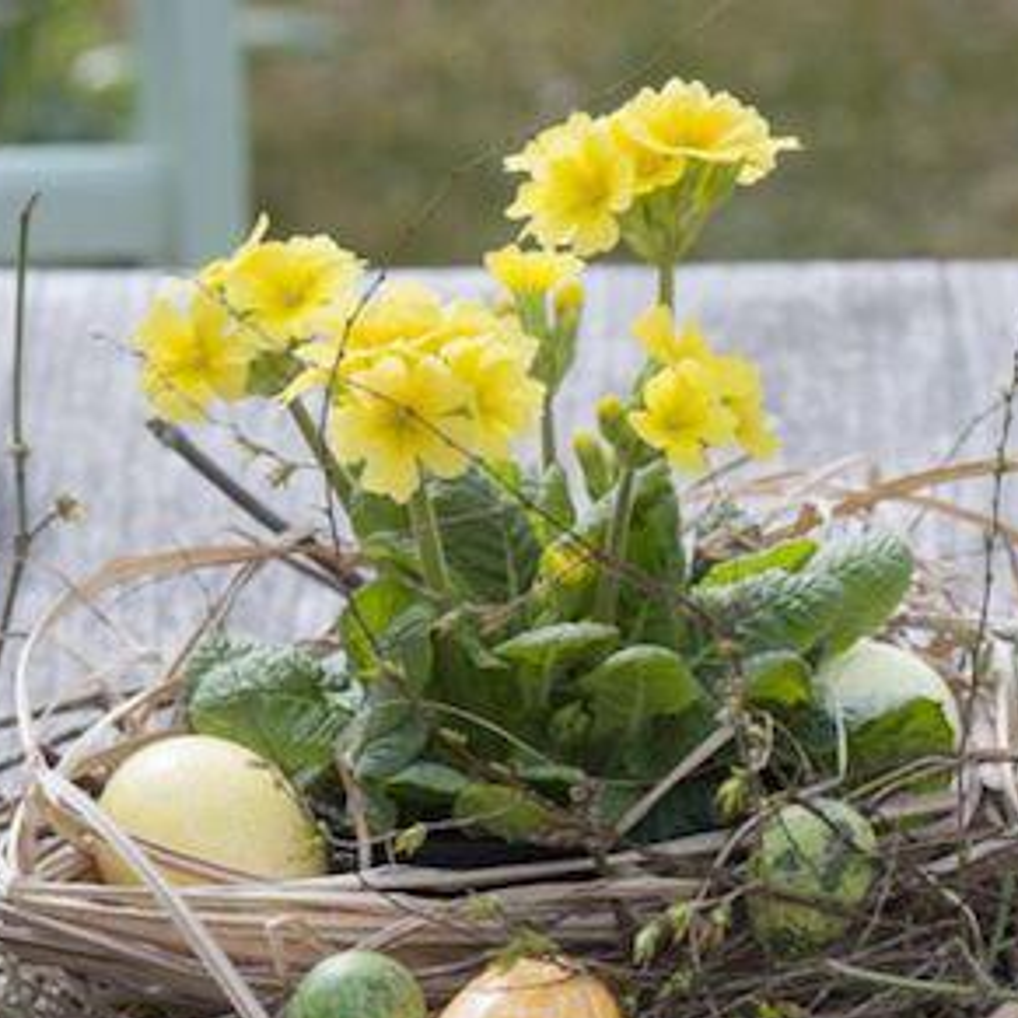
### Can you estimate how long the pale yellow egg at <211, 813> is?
Approx. 48 millimeters

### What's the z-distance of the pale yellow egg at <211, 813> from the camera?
Approx. 1052 millimeters

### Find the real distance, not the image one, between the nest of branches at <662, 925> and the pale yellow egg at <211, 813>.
Approx. 113 millimeters

